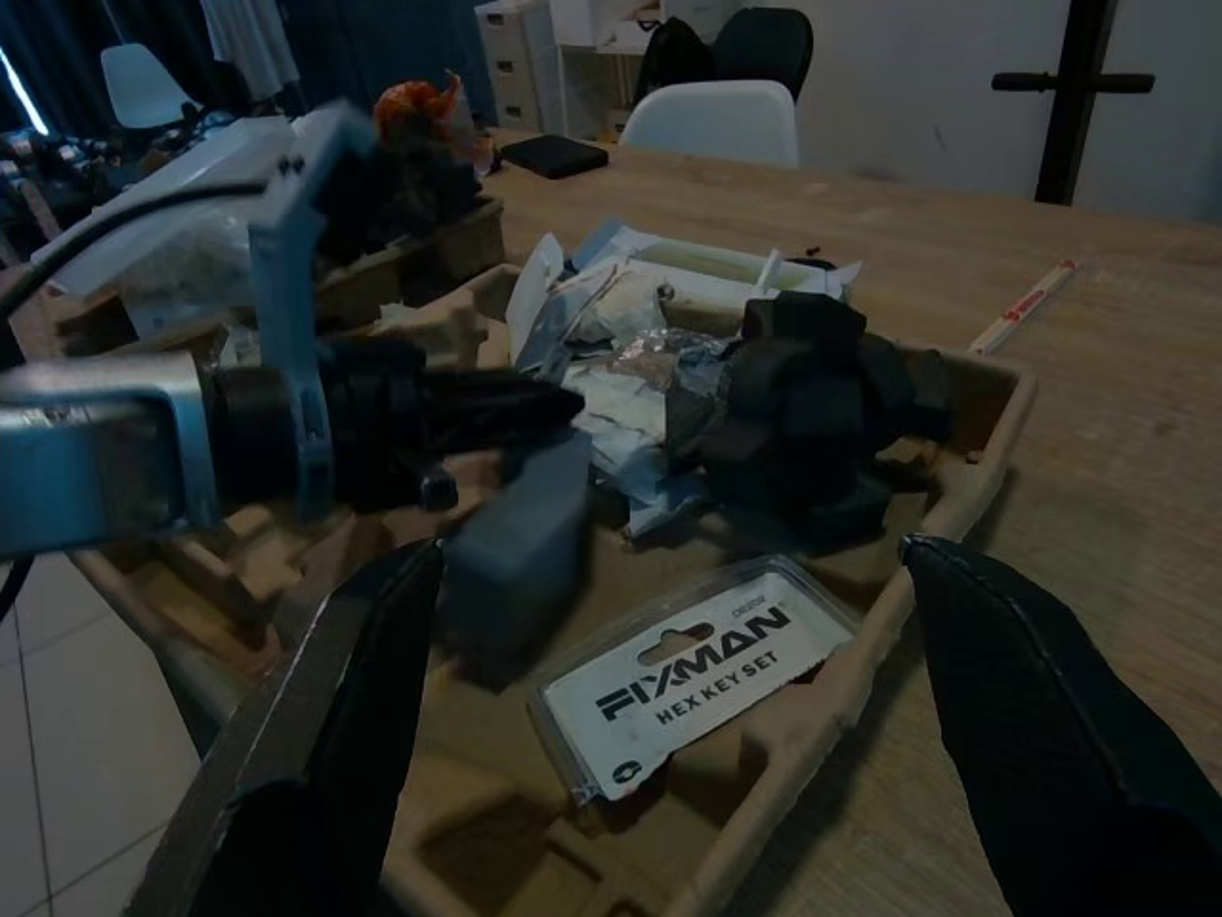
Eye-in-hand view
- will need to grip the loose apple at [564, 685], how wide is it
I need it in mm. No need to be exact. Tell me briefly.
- The camera can't see the loose apple from here.
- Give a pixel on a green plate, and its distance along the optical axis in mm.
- I can't see the green plate here.
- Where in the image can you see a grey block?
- [518, 543]
